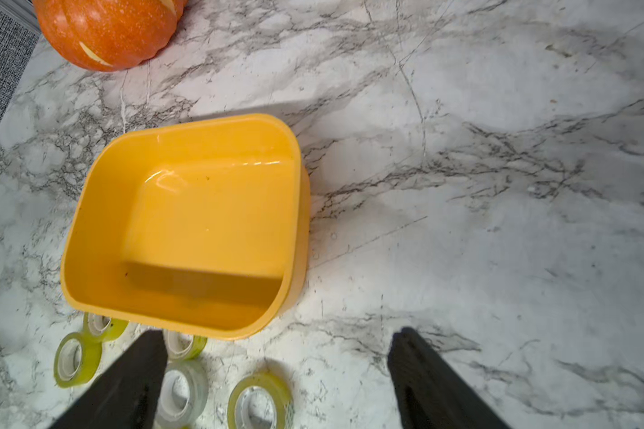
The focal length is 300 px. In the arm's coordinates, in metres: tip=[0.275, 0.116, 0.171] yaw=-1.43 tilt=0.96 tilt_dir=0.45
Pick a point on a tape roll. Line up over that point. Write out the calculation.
Tape roll: at (260, 399)
Spot straight below the gripper: (363, 339)
Error right in the picture ≈ -0.088 m
Error up in the picture ≈ -0.042 m
Picture right, in the arm's axes = (cos(yaw), sin(yaw)) = (cos(-1.43), sin(-1.43)) = (0.140, -0.990)
Picture up, in the arm's axes = (-sin(yaw), cos(yaw)) = (0.990, 0.140)
Move = error right * picture right + error up * picture up = -0.088 * (0.140, -0.990) + (-0.042) * (0.990, 0.140) = (-0.054, 0.081) m
Goal = tip + move = (0.275, 0.116) + (-0.054, 0.081) = (0.221, 0.197) m
Distance to move = sqrt((-0.054)^2 + 0.081^2) = 0.097 m
Lined up to begin with (within 0.02 m)? 0.097 >= 0.02, so no
